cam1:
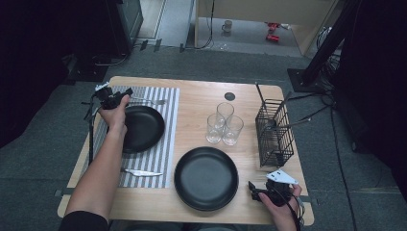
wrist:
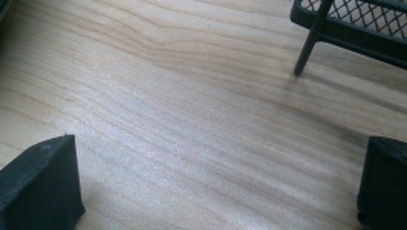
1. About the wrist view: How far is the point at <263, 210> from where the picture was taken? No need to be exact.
~10 cm.
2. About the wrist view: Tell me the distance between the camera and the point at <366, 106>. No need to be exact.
~12 cm.
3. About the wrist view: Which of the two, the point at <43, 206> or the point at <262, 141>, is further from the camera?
The point at <262, 141>.
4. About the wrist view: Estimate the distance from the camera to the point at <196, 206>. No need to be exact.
~10 cm.
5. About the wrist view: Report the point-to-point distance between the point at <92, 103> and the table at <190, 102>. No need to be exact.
~3 cm.
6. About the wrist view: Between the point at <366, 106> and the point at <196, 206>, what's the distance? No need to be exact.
~7 cm.
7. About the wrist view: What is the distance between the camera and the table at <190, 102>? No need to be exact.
~12 cm.
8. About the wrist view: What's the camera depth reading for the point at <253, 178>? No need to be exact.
~10 cm.
